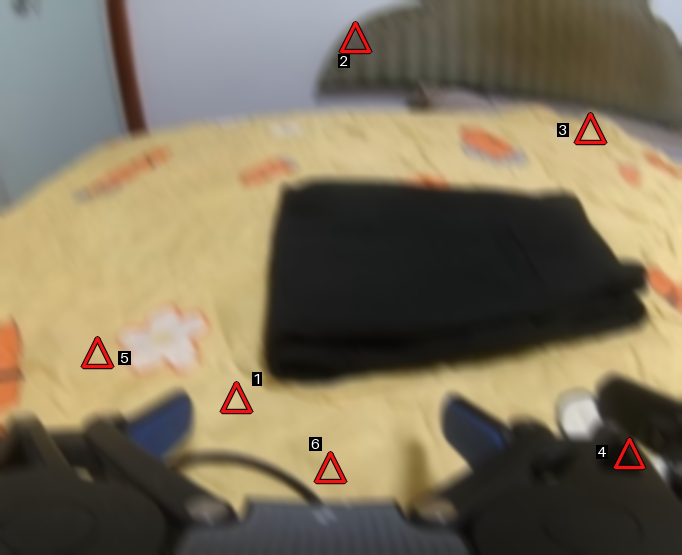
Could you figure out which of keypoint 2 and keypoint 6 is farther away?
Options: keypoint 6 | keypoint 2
keypoint 2

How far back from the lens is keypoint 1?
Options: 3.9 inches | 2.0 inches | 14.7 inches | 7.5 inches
7.5 inches

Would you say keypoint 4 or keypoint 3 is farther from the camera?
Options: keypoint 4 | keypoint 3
keypoint 3

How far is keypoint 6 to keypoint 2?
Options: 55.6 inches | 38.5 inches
55.6 inches

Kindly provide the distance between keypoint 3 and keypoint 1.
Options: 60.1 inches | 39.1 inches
39.1 inches

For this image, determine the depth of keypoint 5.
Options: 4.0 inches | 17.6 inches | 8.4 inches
8.4 inches

